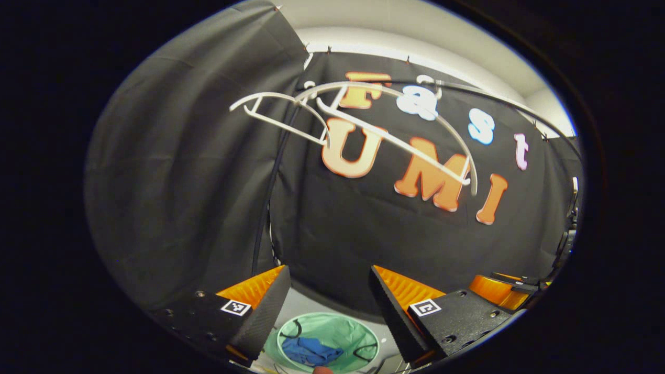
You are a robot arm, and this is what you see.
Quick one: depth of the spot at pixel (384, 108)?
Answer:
Depth: 0.753m.
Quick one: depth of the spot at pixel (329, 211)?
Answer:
Depth: 0.880m.
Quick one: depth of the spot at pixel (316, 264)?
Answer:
Depth: 0.937m.
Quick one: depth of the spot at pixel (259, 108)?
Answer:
Depth: 0.695m.
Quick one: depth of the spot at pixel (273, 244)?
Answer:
Depth: 1.010m.
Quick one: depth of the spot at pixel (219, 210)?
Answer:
Depth: 0.621m.
